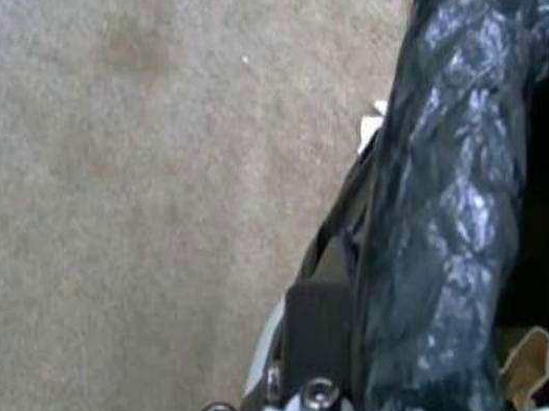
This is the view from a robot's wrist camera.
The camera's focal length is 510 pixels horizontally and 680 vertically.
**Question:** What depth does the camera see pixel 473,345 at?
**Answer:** 72 mm or so.

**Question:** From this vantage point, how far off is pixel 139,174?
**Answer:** It's 479 mm away.

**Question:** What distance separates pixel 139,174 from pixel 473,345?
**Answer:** Best guess: 435 mm.

